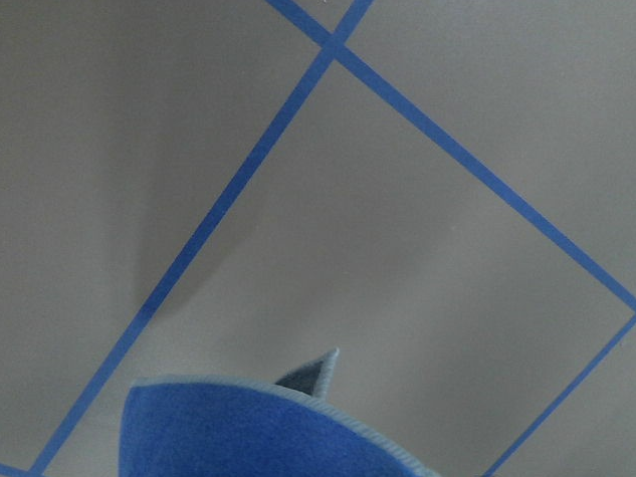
In this photo, of pixel x=595, y=283 and pixel x=33, y=405, the more distant one is pixel x=595, y=283.
The nearer to the camera, of pixel x=460, y=445 and pixel x=294, y=403, is pixel x=294, y=403.
Of the two, pixel x=156, y=89 and pixel x=469, y=185, the one nearest the camera is pixel x=156, y=89.
Measured in 3D, the distance from pixel x=156, y=89 to pixel x=33, y=405 is 24.6 cm.
